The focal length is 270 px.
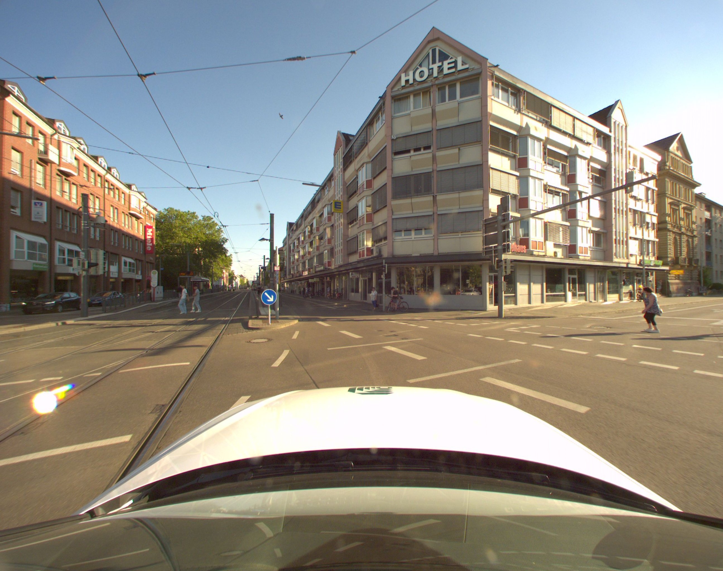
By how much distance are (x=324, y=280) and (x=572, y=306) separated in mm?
32896

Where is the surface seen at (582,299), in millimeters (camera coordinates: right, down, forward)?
(19183, 1371, 24050)

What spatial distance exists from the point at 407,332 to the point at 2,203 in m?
32.8

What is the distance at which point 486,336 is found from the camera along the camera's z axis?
8371mm

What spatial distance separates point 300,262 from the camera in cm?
5630

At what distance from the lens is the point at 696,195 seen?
43629mm

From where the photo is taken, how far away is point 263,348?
6.68 metres

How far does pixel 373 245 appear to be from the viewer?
2369 cm

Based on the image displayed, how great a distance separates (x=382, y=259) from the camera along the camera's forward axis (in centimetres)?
1973

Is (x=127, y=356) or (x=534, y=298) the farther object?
(x=534, y=298)

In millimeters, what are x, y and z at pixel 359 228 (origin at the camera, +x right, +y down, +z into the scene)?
(-716, -5134, 25571)

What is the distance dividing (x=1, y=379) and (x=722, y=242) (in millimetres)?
86331

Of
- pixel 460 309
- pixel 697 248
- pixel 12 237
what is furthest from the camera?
pixel 697 248

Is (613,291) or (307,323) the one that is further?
(613,291)

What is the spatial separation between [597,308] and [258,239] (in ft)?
78.3

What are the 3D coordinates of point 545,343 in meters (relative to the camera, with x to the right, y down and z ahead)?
(4.81, 1.58, 7.28)

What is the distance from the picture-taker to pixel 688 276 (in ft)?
123

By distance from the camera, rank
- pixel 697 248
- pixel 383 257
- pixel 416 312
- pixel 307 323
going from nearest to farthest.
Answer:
pixel 307 323, pixel 416 312, pixel 383 257, pixel 697 248

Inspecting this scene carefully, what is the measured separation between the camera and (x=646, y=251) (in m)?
29.8

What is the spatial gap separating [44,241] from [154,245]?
40485 millimetres

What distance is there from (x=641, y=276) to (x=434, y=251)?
27.7 metres

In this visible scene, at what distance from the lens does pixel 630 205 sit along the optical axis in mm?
27624

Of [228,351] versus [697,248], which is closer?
[228,351]
